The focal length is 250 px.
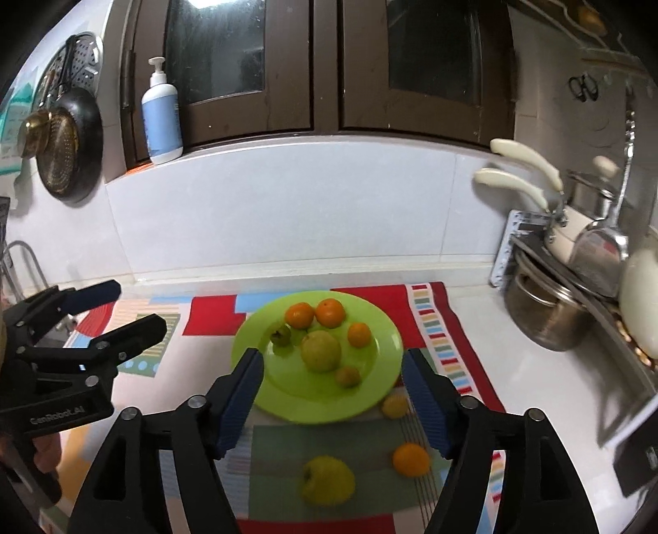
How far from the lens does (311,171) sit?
1.082ft

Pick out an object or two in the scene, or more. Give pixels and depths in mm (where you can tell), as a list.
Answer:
- big green fruit (321, 351): 276 mm
- lime-green plate (313, 399): 258 mm
- dark pan (70, 144)
- small yellow fruit (396, 405): 239 mm
- soap bottle (161, 119): 255 mm
- yellow-green fruit (327, 481): 156 mm

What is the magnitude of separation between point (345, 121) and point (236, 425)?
41.1 centimetres

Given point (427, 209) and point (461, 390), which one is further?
point (427, 209)

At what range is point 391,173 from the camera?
33.9 centimetres

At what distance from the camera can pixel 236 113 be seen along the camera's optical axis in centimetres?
31.9

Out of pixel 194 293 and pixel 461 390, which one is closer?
pixel 461 390

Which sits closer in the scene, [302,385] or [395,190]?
[302,385]

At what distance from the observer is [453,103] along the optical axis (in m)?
0.326

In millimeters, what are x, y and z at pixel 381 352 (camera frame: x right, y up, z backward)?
(62, -89, -309)

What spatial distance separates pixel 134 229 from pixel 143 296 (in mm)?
138

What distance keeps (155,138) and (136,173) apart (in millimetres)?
65

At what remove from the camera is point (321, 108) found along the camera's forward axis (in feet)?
1.085

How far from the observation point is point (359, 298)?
386 millimetres

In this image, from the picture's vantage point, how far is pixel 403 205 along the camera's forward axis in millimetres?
369

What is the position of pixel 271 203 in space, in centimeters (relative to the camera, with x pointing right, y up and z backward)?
(-9.0, 11.5, -35.1)

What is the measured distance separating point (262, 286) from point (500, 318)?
1.361 feet

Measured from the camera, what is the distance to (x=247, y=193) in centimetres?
33.8
